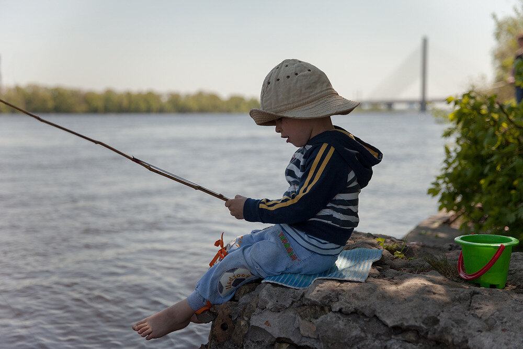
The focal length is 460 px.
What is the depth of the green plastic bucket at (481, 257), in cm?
223.0
